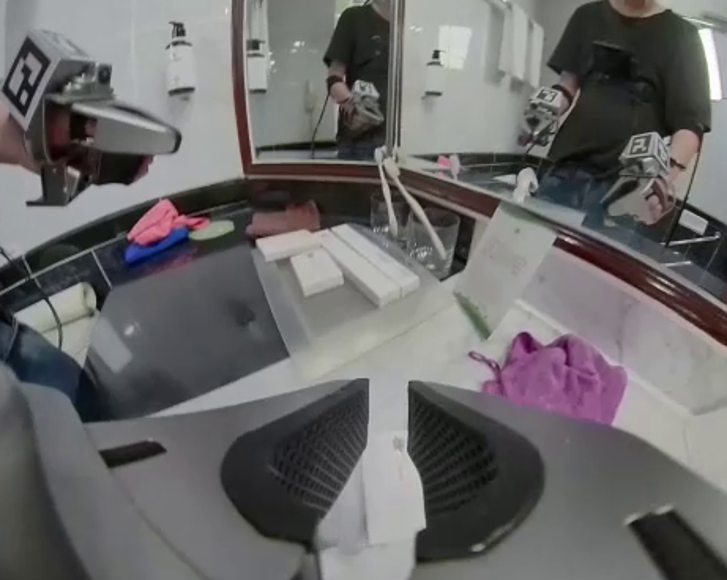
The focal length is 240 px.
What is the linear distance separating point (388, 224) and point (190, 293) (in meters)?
0.365

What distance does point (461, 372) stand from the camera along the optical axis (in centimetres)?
23.8

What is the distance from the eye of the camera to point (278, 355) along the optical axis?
267 millimetres

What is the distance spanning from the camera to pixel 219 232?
523 millimetres

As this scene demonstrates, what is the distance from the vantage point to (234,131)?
1.601ft

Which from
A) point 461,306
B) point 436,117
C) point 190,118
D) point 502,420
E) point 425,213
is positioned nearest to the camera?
point 502,420

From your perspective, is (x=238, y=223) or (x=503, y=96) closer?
(x=238, y=223)

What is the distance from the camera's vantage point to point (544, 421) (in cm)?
6.1

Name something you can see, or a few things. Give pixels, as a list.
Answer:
- white toiletry packet [385,489]

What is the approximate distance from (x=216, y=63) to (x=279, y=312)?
0.609m

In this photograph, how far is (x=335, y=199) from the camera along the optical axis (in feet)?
1.770

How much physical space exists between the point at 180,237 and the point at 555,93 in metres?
1.053

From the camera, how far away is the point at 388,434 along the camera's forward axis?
187 mm

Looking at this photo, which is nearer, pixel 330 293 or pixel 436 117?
pixel 330 293

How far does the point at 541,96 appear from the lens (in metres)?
0.418

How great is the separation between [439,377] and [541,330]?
6.36 inches

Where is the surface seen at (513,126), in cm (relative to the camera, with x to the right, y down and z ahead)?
(83.8, -91.2, 98.6)

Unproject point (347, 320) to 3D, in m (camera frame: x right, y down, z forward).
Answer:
(-0.017, 0.032, 0.250)
